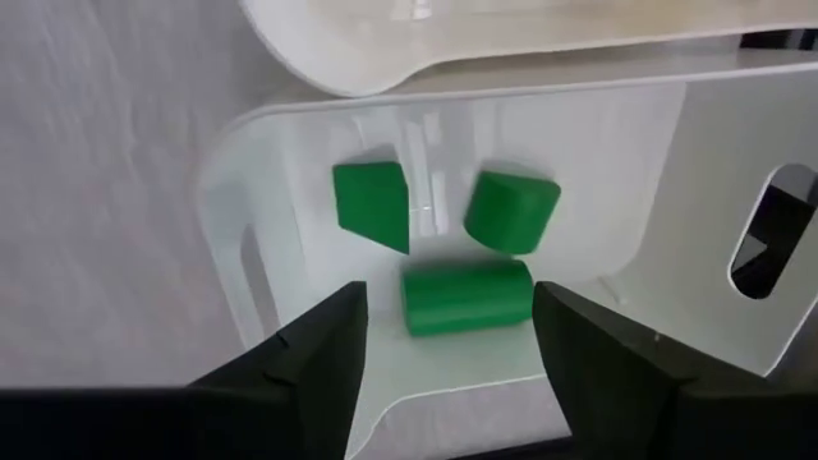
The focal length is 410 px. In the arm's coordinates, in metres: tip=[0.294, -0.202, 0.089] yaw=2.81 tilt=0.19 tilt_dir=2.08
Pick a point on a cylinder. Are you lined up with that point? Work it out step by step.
Cylinder: at (467, 297)
Spot straight below the gripper: (408, 189)
Offset right in the picture ≈ 0.029 m
Offset up in the picture ≈ -0.056 m
Picture right, in the arm's axes = (cos(yaw), sin(yaw)) = (cos(2.81), sin(2.81)) = (-0.946, 0.326)
Picture up, in the arm's axes = (-sin(yaw), cos(yaw)) = (-0.326, -0.946)
Move = offset right · picture right + offset up · picture up = 0.029 · (-0.946, 0.326) + (-0.056) · (-0.326, -0.946) = (-0.009, 0.062) m
Target = tip + move = (0.294, -0.202) + (-0.009, 0.062) = (0.285, -0.140) m
Length of the move = √((-0.009)² + 0.062²) = 0.063 m
Lined up (within 0.02 m)? 0.063 ≥ 0.02, so no
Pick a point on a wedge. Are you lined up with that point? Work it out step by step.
Wedge: at (372, 206)
Spot straight below the gripper: (408, 189)
Offset right in the picture ≈ -0.015 m
Offset up in the picture ≈ -0.008 m
Picture right, in the arm's axes = (cos(yaw), sin(yaw)) = (cos(2.81), sin(2.81)) = (-0.946, 0.326)
Picture up, in the arm's axes = (-sin(yaw), cos(yaw)) = (-0.326, -0.946)
Move = offset right · picture right + offset up · picture up = -0.015 · (-0.946, 0.326) + (-0.008) · (-0.326, -0.946) = (0.017, 0.003) m
Target = tip + move = (0.294, -0.202) + (0.017, 0.003) = (0.311, -0.199) m
Length of the move = √(0.017² + 0.003²) = 0.017 m
Lined up (within 0.02 m)? 0.017 < 0.02, so yes
